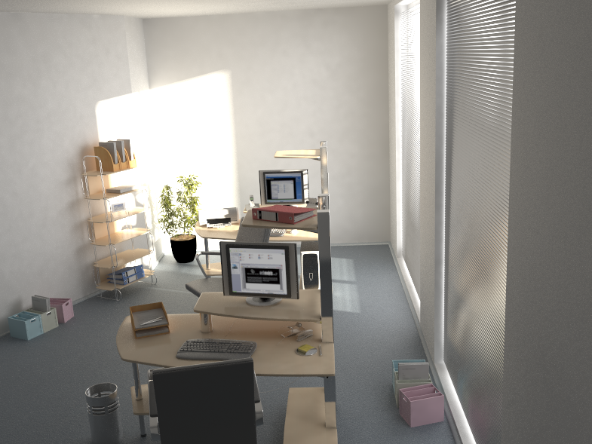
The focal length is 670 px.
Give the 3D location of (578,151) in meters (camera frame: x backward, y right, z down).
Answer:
(-2.11, 0.88, -0.22)

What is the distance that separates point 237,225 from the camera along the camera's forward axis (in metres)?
7.14

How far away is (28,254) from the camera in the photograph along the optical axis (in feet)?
21.6

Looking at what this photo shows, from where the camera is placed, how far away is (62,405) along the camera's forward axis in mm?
5000

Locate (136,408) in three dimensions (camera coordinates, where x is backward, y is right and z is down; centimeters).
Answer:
(-436, -105, 122)

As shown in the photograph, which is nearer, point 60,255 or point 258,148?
point 60,255

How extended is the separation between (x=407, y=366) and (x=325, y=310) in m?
1.00

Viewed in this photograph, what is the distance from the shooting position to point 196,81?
8.40 metres

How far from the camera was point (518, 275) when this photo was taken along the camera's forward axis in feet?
9.30

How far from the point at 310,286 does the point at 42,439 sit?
9.91 ft

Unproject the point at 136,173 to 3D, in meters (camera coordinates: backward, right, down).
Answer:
(-7.83, -1.88, -0.57)

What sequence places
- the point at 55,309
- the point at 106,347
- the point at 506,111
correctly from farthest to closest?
the point at 55,309
the point at 106,347
the point at 506,111

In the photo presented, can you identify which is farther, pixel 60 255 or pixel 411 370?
pixel 60 255

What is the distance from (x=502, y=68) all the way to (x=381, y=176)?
5.37 metres

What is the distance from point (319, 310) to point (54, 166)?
150 inches

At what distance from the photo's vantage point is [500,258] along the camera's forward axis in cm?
340

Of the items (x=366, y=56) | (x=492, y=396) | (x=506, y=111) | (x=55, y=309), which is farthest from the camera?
(x=366, y=56)

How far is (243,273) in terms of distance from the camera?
14.4 ft

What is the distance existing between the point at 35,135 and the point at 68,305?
172cm

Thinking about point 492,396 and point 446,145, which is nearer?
point 492,396

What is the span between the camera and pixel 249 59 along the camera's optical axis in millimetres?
8303

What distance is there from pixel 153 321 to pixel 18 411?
146 centimetres

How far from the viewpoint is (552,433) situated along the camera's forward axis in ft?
8.07
